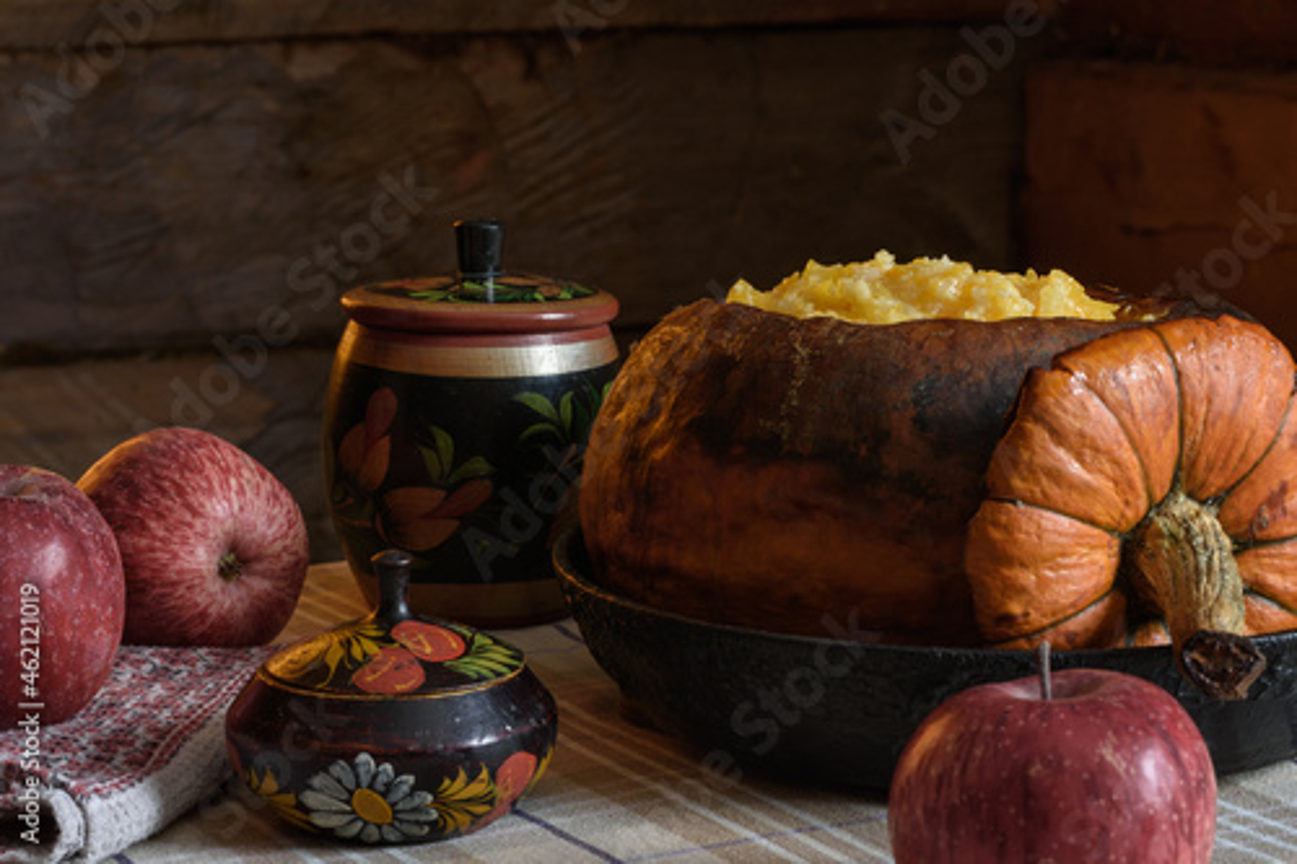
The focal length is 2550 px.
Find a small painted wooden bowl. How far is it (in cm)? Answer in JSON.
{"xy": [392, 725], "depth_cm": 66.6}
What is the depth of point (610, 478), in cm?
74.5
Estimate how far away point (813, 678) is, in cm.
67.5
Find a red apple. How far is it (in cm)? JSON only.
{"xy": [201, 538], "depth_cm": 80.3}
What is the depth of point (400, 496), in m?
0.858
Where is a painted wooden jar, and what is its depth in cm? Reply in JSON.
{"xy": [465, 429], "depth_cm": 85.3}
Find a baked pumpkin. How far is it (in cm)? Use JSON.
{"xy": [810, 468], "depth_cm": 69.7}
